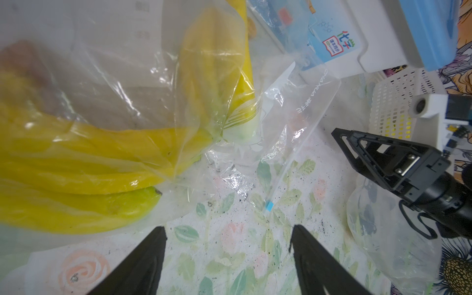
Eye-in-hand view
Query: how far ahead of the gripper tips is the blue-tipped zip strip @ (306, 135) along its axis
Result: Roughly 248 mm ahead of the tips.
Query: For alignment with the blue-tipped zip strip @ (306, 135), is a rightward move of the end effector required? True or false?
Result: True
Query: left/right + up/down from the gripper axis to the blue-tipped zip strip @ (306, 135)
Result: Move 156 mm right and 53 mm down.
